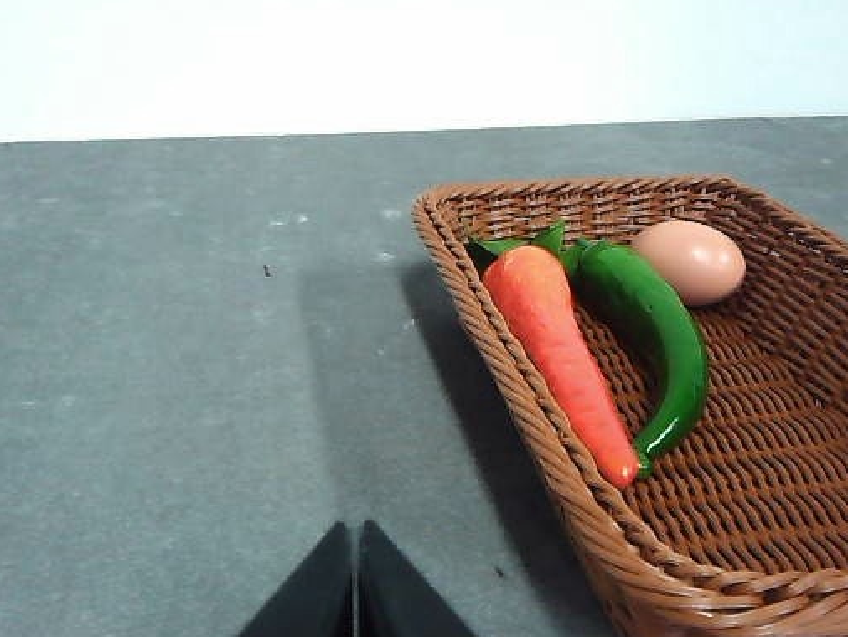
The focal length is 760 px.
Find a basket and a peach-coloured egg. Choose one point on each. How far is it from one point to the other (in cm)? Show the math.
Basket: pixel (781, 555), depth ≈ 27.1 cm
Peach-coloured egg: pixel (703, 265), depth ≈ 39.5 cm
Difference in the image plane ≈ 12.1 cm
Depth difference = 39.5 - 27.1 = 12.4 cm
Distance = √(difference in the image plane² + depth difference²) = √(12.1² + 12.4²) = 17.3 cm
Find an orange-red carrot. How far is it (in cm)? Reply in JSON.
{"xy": [528, 284], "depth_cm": 35.2}
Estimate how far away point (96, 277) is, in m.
0.47
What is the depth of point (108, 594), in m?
0.27
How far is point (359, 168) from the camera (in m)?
0.65
